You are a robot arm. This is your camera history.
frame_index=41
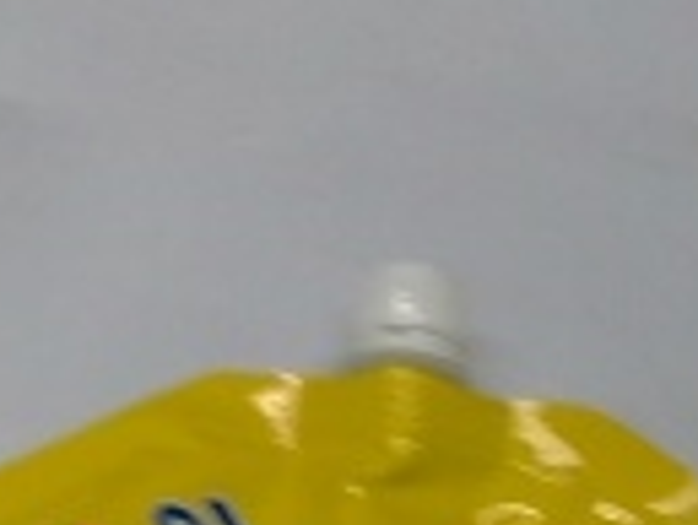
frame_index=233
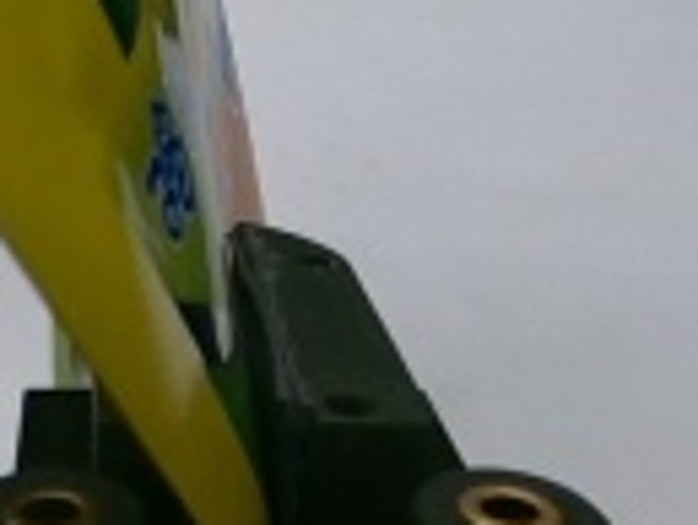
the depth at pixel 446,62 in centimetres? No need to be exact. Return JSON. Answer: {"value_cm": 39}
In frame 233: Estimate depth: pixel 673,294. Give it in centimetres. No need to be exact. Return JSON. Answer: {"value_cm": 30}
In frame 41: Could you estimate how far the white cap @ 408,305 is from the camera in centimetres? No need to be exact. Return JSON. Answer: {"value_cm": 21}
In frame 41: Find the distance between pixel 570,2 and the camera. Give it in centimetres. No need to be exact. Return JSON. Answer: {"value_cm": 33}
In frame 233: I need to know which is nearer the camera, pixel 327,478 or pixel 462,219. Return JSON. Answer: {"value": "pixel 327,478"}
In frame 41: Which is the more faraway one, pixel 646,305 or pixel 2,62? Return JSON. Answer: {"value": "pixel 2,62"}
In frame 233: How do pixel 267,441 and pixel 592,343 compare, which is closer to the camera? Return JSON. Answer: {"value": "pixel 267,441"}
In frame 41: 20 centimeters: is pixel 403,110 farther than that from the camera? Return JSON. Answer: {"value": true}
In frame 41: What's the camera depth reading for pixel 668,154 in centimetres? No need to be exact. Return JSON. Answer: {"value_cm": 28}
